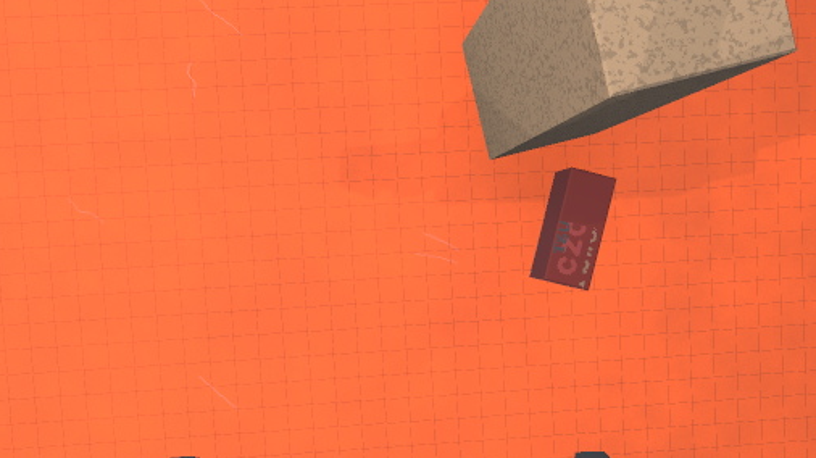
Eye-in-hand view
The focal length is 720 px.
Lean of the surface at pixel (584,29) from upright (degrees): 0 deg
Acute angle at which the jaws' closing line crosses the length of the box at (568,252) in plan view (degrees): 76 deg
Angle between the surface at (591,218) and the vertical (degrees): 90 deg
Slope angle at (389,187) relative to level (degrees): 0 deg
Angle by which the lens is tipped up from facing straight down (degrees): 6 deg
